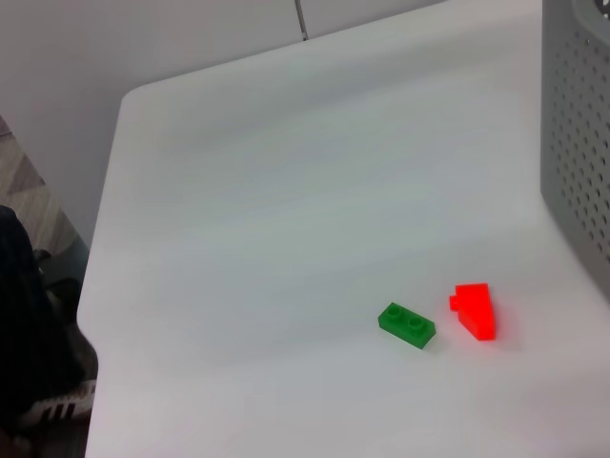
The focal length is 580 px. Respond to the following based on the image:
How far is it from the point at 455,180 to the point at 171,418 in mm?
268

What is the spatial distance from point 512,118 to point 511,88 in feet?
0.170

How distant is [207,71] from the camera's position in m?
0.717

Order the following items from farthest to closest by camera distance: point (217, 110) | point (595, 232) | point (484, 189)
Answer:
point (217, 110), point (484, 189), point (595, 232)

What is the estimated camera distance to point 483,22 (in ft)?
2.141

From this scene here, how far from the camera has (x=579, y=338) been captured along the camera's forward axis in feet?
1.060

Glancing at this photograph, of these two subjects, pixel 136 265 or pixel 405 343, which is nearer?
pixel 405 343

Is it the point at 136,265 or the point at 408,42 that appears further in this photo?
the point at 408,42

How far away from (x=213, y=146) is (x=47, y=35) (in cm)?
29.2

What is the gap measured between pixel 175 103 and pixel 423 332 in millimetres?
448

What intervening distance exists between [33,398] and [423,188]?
1.184 metres

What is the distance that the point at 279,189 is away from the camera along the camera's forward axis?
49.5 centimetres

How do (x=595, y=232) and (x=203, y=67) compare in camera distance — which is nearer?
(x=595, y=232)

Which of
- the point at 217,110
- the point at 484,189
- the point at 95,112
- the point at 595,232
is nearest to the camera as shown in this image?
the point at 595,232

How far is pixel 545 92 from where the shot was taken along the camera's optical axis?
13.84 inches

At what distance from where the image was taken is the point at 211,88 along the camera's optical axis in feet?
2.226

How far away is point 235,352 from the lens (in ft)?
1.211

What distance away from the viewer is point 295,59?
0.687m

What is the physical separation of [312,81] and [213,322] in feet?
1.104

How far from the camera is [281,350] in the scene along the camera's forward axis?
1.189ft

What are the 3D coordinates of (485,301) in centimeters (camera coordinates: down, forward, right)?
(4.0, 33.8, 10.2)

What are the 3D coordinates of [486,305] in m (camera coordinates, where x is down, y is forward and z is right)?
(0.042, 0.335, 0.102)

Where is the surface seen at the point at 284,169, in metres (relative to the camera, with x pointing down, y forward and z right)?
(-0.056, 0.516, -0.023)
